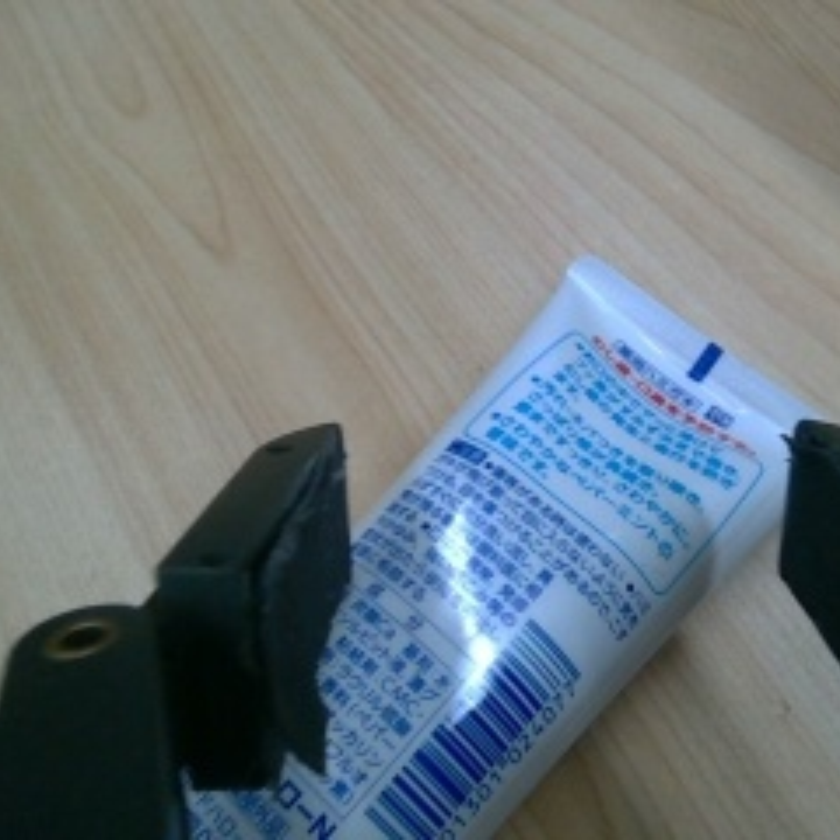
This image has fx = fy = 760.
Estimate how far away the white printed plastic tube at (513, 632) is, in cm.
11.5
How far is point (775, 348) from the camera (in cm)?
15.1
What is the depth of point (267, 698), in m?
0.067
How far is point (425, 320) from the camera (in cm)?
15.5
